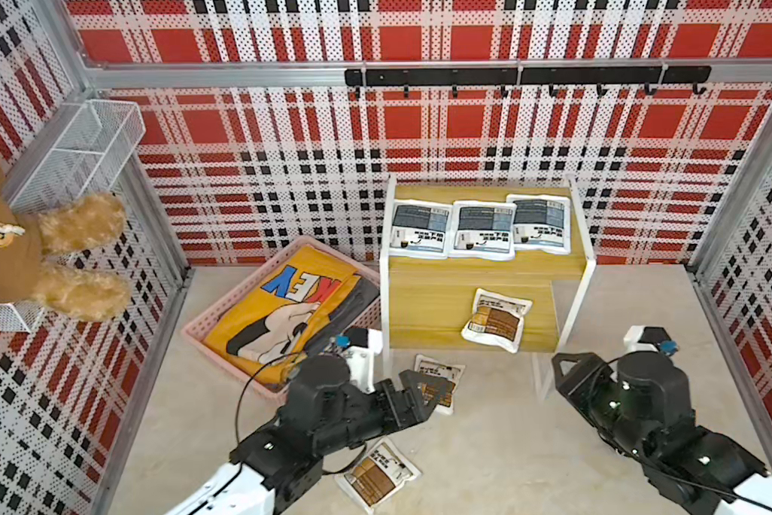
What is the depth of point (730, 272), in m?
1.18
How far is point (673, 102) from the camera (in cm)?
98.4
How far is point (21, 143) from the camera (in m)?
0.80
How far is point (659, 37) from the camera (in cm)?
89.3
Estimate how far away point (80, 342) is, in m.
0.92
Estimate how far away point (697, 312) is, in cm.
116.2
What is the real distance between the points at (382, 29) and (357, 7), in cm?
5.0
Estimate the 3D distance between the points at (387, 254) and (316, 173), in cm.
43.7
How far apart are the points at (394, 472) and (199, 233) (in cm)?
70.2
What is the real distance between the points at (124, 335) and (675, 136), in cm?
111.9
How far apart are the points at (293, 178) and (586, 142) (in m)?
0.58
